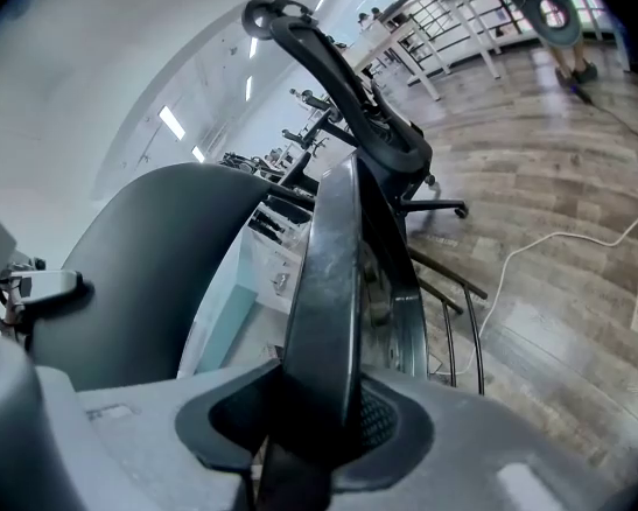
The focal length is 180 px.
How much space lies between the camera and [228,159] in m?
1.697

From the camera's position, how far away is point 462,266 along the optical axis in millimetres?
630

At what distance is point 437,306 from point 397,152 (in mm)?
607

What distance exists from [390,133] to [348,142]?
46.8cm

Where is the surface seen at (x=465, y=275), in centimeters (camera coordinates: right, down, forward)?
(60.2, 7.1, 60.2)

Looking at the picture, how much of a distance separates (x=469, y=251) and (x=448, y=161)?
681mm

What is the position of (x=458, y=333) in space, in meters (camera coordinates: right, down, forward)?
(0.540, 0.283, 0.535)

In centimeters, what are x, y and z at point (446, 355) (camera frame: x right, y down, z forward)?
(47.9, 35.7, 51.3)

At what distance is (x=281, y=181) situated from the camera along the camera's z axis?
59.0cm

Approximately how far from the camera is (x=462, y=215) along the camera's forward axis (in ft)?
2.341

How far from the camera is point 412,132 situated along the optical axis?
0.526m

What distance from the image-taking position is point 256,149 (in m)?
4.240

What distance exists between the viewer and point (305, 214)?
2193mm

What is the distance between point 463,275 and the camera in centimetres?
60.8

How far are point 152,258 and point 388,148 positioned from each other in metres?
0.646

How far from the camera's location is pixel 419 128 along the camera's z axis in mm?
617
